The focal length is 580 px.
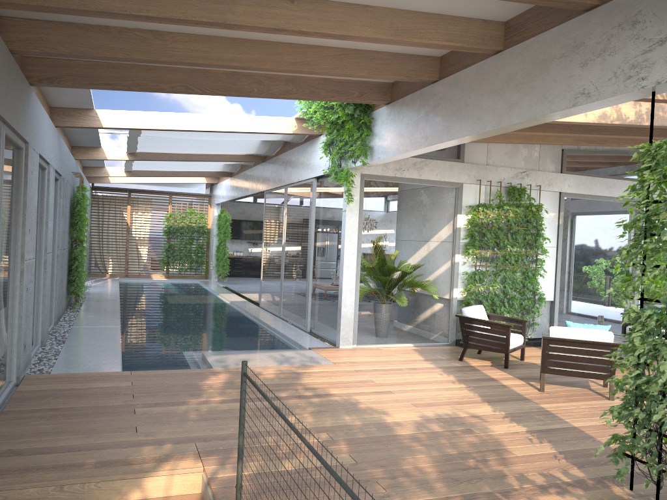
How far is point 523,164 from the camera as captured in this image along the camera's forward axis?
387 inches

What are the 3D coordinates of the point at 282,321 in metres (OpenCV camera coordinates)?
(-1.00, 1.41, 11.35)

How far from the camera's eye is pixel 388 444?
15.2 feet

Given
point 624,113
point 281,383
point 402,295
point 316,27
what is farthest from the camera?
point 402,295

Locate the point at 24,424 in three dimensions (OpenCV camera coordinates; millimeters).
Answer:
(-2522, 1422, 4713)

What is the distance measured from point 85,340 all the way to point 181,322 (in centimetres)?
269

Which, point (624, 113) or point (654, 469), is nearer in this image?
point (654, 469)

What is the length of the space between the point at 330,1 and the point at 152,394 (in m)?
4.02

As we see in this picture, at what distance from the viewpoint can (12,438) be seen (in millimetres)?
4384

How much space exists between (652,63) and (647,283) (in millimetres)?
1430

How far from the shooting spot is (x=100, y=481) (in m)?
3.78

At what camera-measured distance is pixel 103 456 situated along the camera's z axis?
13.5ft

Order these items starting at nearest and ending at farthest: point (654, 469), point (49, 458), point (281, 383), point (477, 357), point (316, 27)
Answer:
point (654, 469) < point (49, 458) < point (316, 27) < point (281, 383) < point (477, 357)

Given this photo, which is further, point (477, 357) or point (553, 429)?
point (477, 357)

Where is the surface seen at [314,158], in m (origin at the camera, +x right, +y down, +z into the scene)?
(-0.33, -1.61, 10.15)

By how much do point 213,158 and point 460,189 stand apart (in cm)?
640

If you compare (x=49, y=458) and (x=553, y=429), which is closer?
(x=49, y=458)

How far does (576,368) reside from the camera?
21.4 ft

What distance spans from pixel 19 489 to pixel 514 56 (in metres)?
4.99

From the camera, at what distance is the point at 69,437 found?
445 cm

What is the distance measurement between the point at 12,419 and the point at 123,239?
660 inches

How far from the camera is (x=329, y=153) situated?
29.7 ft

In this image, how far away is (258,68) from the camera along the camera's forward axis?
563cm
